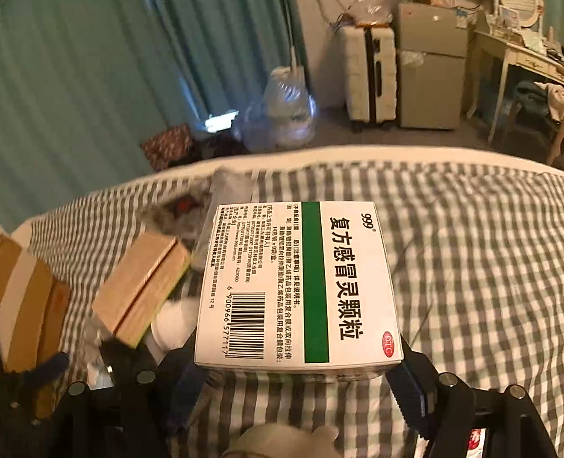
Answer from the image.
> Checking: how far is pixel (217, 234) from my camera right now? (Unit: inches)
4.1
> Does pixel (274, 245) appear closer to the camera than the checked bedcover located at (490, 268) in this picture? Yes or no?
yes
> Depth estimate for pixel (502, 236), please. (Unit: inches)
7.8
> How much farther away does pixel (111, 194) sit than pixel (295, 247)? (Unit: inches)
11.7
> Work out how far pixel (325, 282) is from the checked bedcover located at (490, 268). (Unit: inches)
7.9
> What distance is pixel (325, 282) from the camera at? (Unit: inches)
3.6
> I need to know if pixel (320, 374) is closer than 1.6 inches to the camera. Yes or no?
no
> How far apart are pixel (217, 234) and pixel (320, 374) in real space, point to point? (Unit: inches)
2.6
